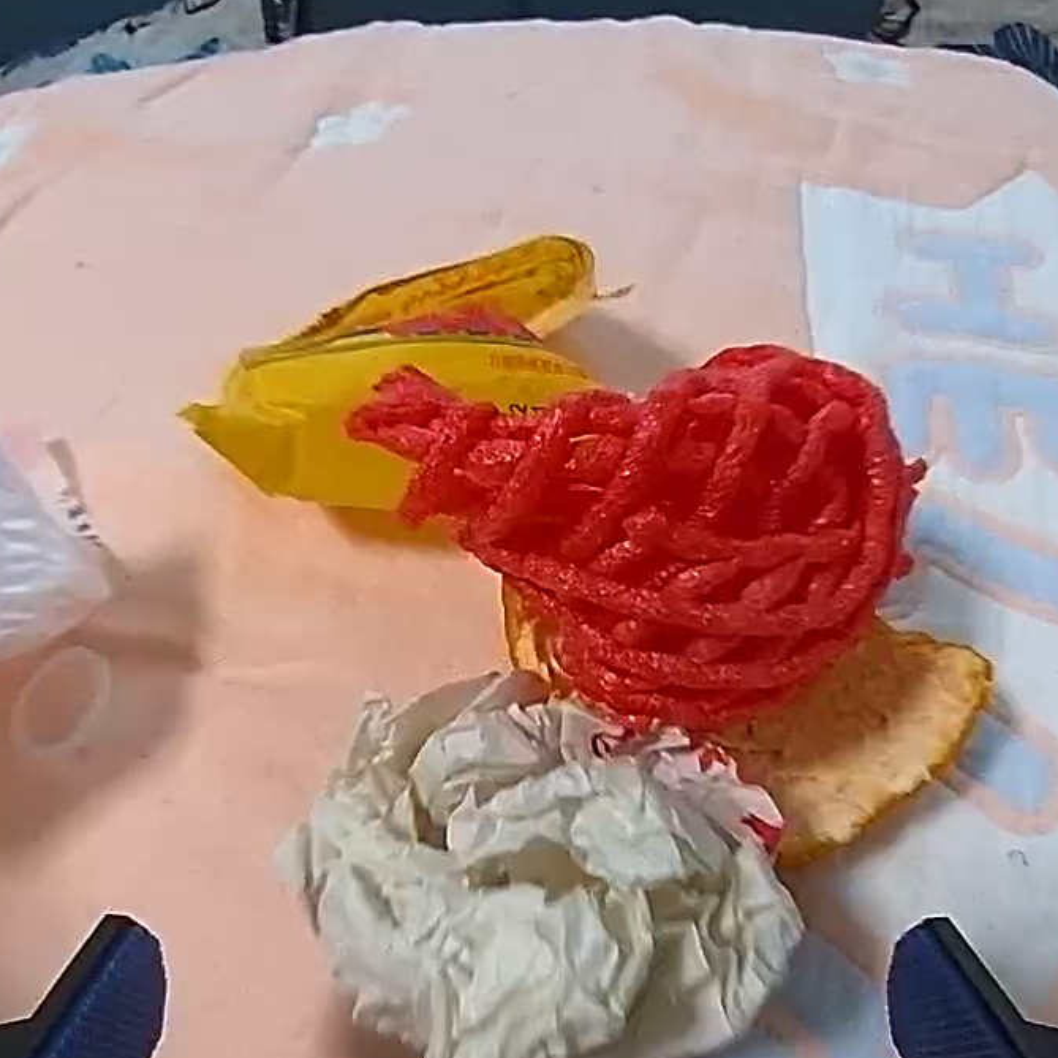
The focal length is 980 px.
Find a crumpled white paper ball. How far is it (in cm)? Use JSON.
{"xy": [543, 887], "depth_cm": 10.1}
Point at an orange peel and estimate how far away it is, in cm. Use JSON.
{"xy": [881, 747], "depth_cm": 14.4}
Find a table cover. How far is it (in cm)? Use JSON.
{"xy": [234, 163], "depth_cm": 33.5}
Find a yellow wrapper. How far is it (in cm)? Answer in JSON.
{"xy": [392, 381], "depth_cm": 13.0}
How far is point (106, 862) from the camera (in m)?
0.163
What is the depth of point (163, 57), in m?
1.063
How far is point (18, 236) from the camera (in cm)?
33.2
